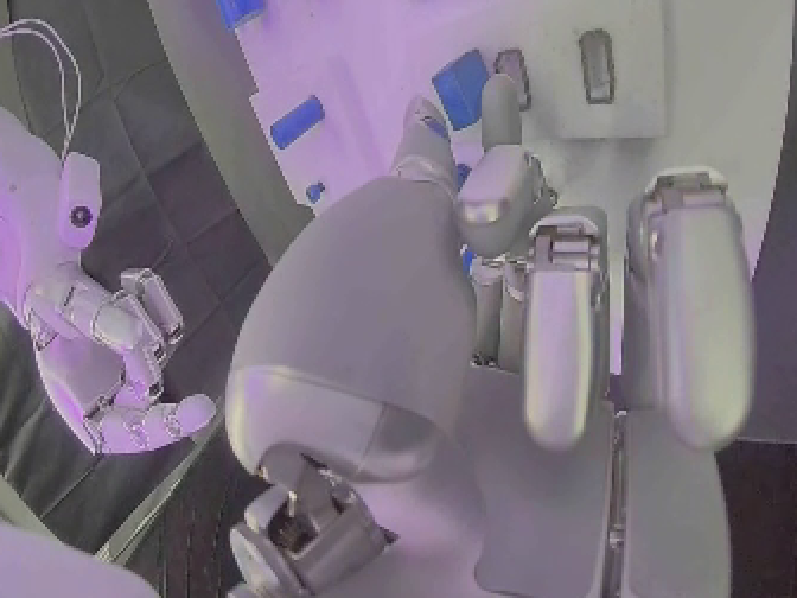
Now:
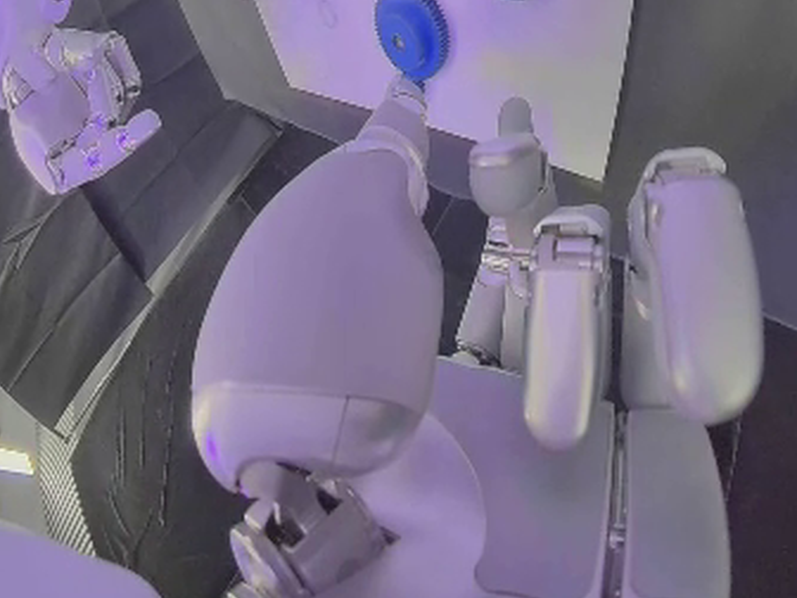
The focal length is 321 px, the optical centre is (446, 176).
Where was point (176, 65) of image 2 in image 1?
[216, 218]
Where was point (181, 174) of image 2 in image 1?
[224, 324]
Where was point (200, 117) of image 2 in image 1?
[242, 268]
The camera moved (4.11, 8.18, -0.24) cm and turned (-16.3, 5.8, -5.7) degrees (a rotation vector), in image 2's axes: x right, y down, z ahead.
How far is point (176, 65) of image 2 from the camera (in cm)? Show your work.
In image 1: (216, 218)
Lens distortion: too large to triangulate
Depth by eye ≈ 86.6 cm
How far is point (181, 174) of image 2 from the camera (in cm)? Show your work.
In image 1: (224, 324)
Lens distortion: too large to triangulate
Depth by eye ≈ 100.0 cm
